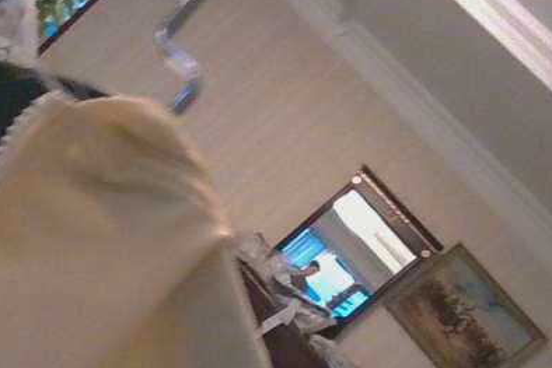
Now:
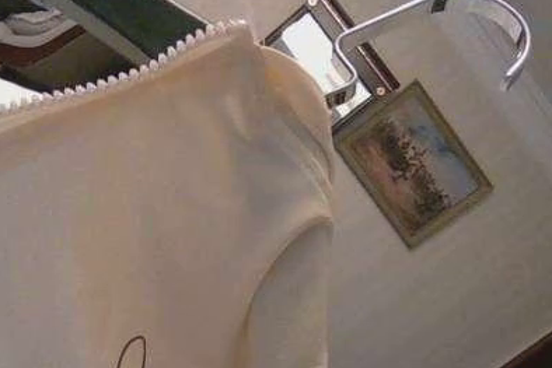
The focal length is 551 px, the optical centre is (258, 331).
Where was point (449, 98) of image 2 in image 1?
[493, 257]
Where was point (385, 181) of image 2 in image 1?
[437, 336]
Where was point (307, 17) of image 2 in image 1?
[353, 193]
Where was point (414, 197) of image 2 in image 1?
[467, 351]
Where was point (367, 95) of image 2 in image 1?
[413, 258]
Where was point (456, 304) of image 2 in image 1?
out of view
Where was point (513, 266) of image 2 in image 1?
out of view
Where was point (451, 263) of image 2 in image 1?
out of view
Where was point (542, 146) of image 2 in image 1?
out of view
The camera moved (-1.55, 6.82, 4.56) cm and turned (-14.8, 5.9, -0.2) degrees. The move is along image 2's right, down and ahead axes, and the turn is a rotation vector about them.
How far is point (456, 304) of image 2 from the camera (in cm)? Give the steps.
Match in image 1: out of view, so can't triangulate
Depth by eye ~ 352.9 cm
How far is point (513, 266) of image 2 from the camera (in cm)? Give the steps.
Match in image 1: out of view, so can't triangulate
Depth by eye ~ 345.7 cm
